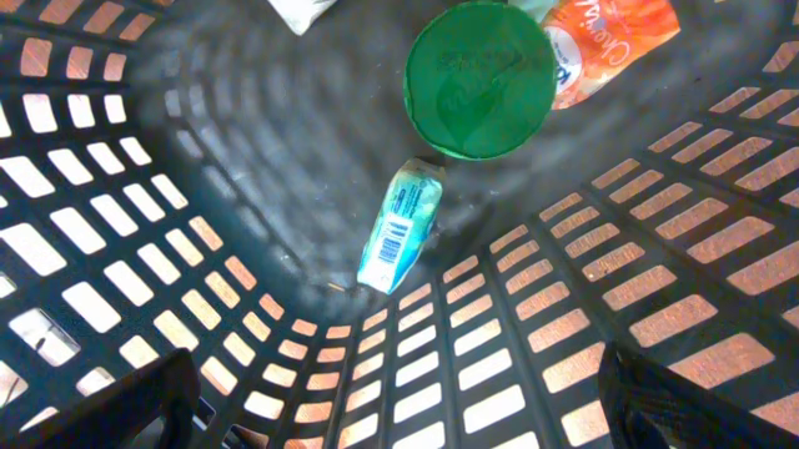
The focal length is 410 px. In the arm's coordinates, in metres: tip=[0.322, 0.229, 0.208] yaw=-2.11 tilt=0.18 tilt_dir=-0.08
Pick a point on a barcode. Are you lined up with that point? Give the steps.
Barcode: pixel (400, 227)
Spot straight below the gripper: (419, 213)
Offset right in the picture ~ -0.011 m
Offset up in the picture ~ -0.008 m
Picture right, in the arm's axes = (cos(yaw), sin(yaw)) = (cos(-2.11), sin(-2.11)) = (-0.513, -0.858)
Picture up, in the arm's axes = (-sin(yaw), cos(yaw)) = (0.858, -0.513)
Move = offset right * picture right + offset up * picture up = -0.011 * (-0.513, -0.858) + (-0.008) * (0.858, -0.513) = (-0.001, 0.014) m
Goal = tip + move = (0.322, 0.229) + (-0.001, 0.014) = (0.321, 0.243) m
Length of the move = sqrt((-0.001)**2 + 0.014**2) = 0.014 m
Lined up (within 0.02 m)? 0.014 < 0.02, so yes
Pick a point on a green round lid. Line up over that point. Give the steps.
Green round lid: pixel (481, 79)
Spot straight below the gripper: (419, 213)
Offset right in the picture ~ 0.026 m
Offset up in the picture ~ 0.069 m
Picture right, in the arm's axes = (cos(yaw), sin(yaw)) = (cos(-2.11), sin(-2.11)) = (-0.513, -0.858)
Picture up, in the arm's axes = (-sin(yaw), cos(yaw)) = (0.858, -0.513)
Move = offset right * picture right + offset up * picture up = 0.026 * (-0.513, -0.858) + 0.069 * (0.858, -0.513) = (0.046, -0.058) m
Goal = tip + move = (0.322, 0.229) + (0.046, -0.058) = (0.368, 0.171) m
Length of the move = sqrt(0.046**2 + (-0.058)**2) = 0.074 m
Lined up to begin with (within 0.02 m)? 0.074 >= 0.02, so no
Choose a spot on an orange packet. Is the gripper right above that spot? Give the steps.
Orange packet: pixel (613, 36)
Spot straight below the gripper: (419, 213)
Offset right in the picture ~ 0.100 m
Offset up in the picture ~ 0.094 m
Picture right, in the arm's axes = (cos(yaw), sin(yaw)) = (cos(-2.11), sin(-2.11)) = (-0.513, -0.858)
Picture up, in the arm's axes = (-sin(yaw), cos(yaw)) = (0.858, -0.513)
Move = offset right * picture right + offset up * picture up = 0.100 * (-0.513, -0.858) + 0.094 * (0.858, -0.513) = (0.029, -0.134) m
Goal = tip + move = (0.322, 0.229) + (0.029, -0.134) = (0.351, 0.095) m
Length of the move = sqrt(0.029**2 + (-0.134)**2) = 0.137 m
Lined up (within 0.02 m)? 0.137 >= 0.02, so no
